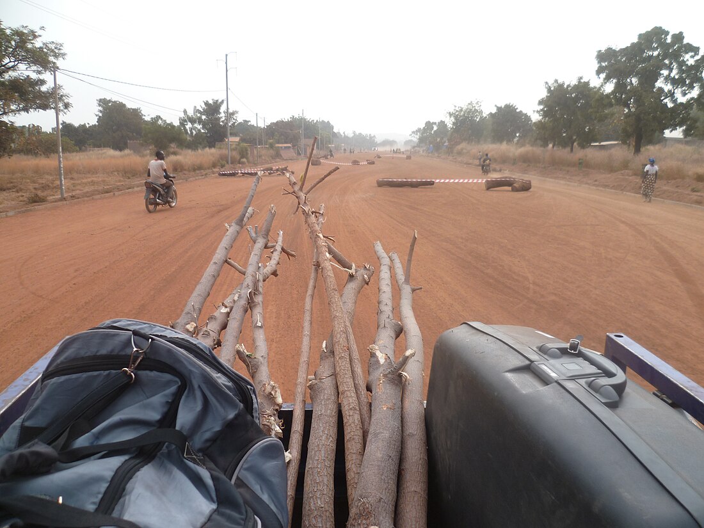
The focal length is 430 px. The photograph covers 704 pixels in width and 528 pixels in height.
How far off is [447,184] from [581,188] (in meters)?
6.40

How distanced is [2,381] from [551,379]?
15.0 feet

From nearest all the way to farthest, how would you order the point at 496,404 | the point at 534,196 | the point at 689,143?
the point at 496,404 → the point at 534,196 → the point at 689,143

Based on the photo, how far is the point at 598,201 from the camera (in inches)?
585

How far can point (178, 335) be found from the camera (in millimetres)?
1562

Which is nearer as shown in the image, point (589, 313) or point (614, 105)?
point (589, 313)

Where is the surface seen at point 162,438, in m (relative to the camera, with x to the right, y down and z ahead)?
(-0.54, 0.49, 1.21)

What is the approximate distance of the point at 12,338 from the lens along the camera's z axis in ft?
15.2

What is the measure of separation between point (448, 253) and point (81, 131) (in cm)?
4864

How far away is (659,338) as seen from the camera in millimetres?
4934

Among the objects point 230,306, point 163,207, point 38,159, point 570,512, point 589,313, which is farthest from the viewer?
point 38,159

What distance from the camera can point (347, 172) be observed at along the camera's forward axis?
2750cm

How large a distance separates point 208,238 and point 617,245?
8416 millimetres

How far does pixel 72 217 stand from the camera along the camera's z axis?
10859 millimetres

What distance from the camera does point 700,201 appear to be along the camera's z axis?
47.1 feet

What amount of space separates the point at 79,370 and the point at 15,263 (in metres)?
7.40

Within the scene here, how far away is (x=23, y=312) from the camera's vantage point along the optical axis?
526 cm

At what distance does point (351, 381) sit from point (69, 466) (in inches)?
49.3

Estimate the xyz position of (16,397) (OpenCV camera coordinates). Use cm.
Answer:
(-127, 51, 162)

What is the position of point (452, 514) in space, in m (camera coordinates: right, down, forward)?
(0.37, 0.94, 1.60)

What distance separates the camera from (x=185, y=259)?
7340 millimetres

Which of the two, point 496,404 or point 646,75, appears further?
point 646,75
